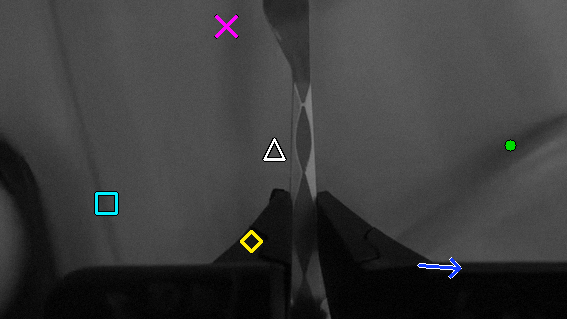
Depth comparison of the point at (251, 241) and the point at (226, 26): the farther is the point at (226, 26).
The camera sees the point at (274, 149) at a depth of 13.6 cm.
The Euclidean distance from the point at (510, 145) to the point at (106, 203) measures 19.1 cm.
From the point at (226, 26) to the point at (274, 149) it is 6.9 cm.
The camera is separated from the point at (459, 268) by 3.5 cm.
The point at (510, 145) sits 12.2 cm from the camera.
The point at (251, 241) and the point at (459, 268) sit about 4.4 cm from each other.
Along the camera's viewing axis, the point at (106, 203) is 14.6 cm out.
